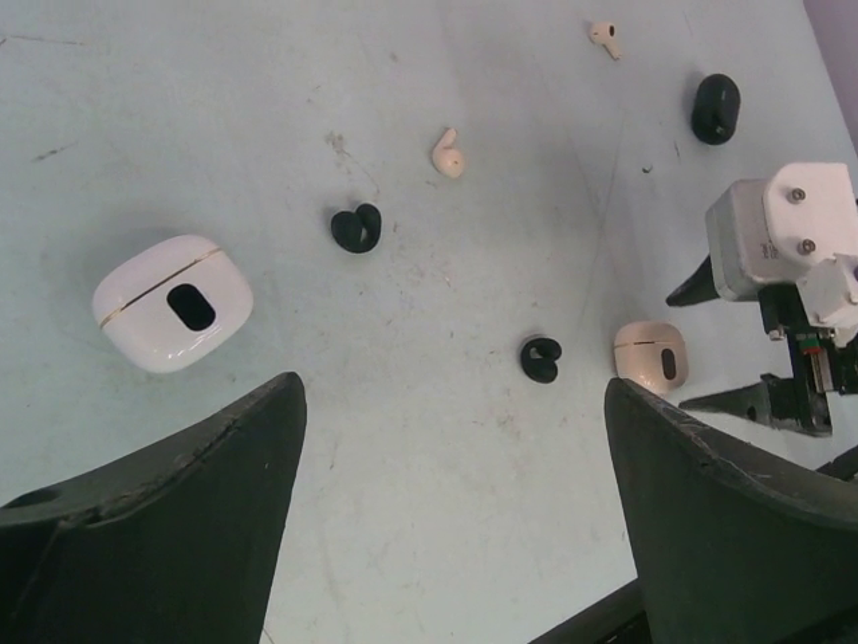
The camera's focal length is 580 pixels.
With only the camera's flash as light, would the black earbud seen at column 354, row 227 receive more flash light than the beige earbud seen at column 603, row 30?
[A] no [B] yes
Answer: B
If you cut the photo vertically between the beige earbud seen at column 603, row 30 and the black earbud seen at column 354, row 227, would the black earbud seen at column 354, row 227 be on the left-hand piece?
[A] yes [B] no
Answer: A
If you removed whichever of the black earbud seen at column 354, row 227 or the beige earbud seen at column 603, row 30 is further left in the image, which would remain?
[A] the beige earbud [B] the black earbud
Answer: A
Leaving out the nearer of the black earbud seen at column 354, row 227 and the beige earbud seen at column 603, row 30 to the camera, is the beige earbud seen at column 603, row 30 the one left?
[A] yes [B] no
Answer: A
If you spun the picture half a turn, which of the beige earbud seen at column 603, row 30 or the black earbud seen at column 354, row 227 would sit higher in the frame?
[A] the beige earbud [B] the black earbud
Answer: B
